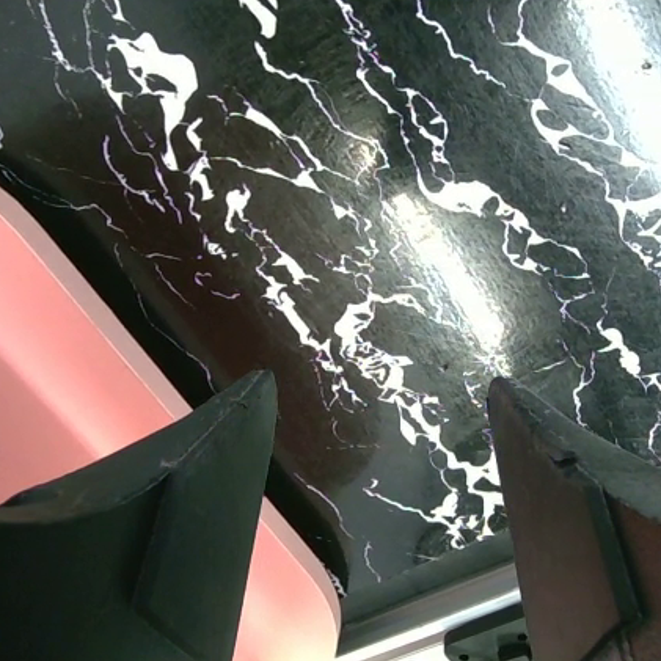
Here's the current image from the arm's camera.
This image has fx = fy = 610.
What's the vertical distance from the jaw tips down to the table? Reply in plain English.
The tips are 14.0 centimetres up.
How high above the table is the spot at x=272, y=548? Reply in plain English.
Its height is 2.8 centimetres.
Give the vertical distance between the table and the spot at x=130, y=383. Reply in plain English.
Its height is 2.8 centimetres.
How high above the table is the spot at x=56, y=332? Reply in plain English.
It's 2.8 centimetres up.
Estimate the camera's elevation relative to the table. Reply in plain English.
It's 26.8 centimetres up.
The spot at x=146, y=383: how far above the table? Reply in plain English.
Its height is 2.8 centimetres.
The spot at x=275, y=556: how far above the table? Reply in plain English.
It's 2.8 centimetres up.
